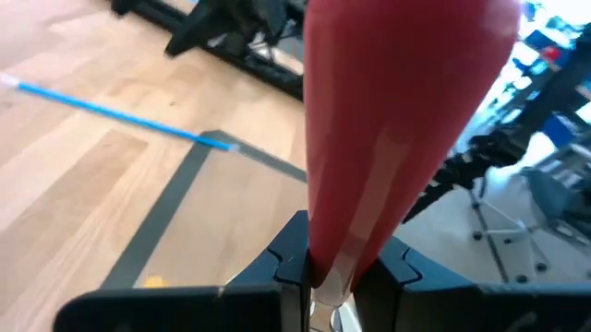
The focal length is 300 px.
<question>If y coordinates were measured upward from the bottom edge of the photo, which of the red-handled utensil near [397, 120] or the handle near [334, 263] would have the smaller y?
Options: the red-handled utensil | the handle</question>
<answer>the handle</answer>
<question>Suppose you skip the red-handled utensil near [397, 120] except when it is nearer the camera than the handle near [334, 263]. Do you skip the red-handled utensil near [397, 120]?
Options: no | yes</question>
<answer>no</answer>
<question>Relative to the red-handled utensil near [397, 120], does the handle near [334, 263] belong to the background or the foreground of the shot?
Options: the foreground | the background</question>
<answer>the background</answer>
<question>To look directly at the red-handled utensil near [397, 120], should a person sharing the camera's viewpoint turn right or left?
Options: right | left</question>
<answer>right</answer>
